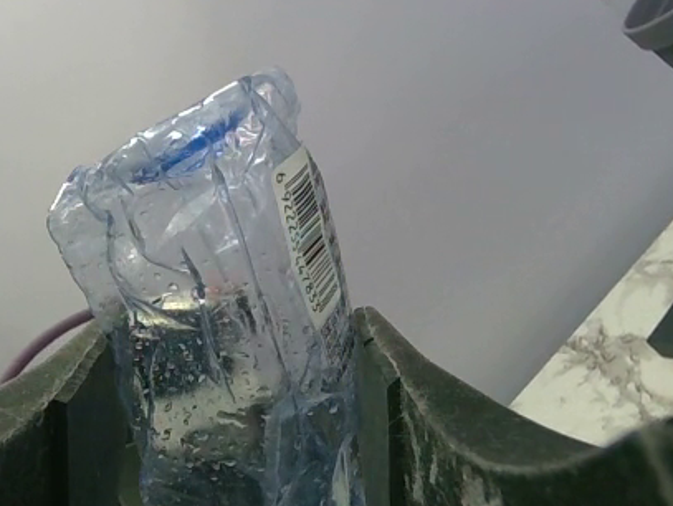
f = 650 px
The point at (x=427, y=369) sits 10.4 cm from the camera.
The depth of the point at (x=60, y=141) is 78.7 cm.
From the look of it, the point at (x=240, y=495) is 12.6 cm from the camera.
The 3D distance between the point at (x=377, y=222) and the point at (x=98, y=210) comes to 76.1 cm.
The point at (x=543, y=147) sits 89.7 cm from the camera.
The picture puts the point at (x=98, y=210) at a depth of 11.3 cm.
The distance between the lens and the point at (x=377, y=222) is 86.7 cm.
Looking through the camera, the point at (x=435, y=230) is about 88.0 cm away.
